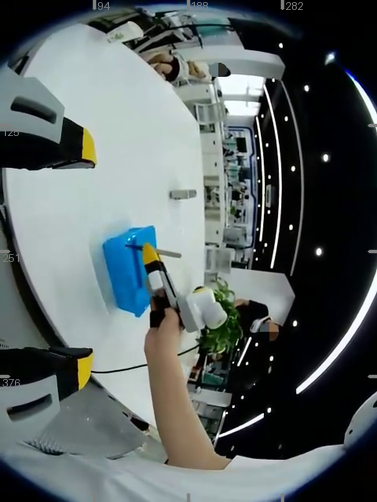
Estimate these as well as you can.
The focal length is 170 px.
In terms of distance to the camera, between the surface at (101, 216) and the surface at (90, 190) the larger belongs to the surface at (101, 216).
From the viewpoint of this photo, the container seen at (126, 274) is 28 centimetres away.
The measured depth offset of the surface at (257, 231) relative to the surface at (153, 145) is 445 centimetres.
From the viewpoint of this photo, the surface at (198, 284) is 116 centimetres away.
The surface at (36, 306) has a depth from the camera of 18 centimetres.
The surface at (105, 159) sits 25 centimetres from the camera.
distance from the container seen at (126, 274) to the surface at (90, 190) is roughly 16 centimetres
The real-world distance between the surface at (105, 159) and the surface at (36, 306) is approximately 28 centimetres.
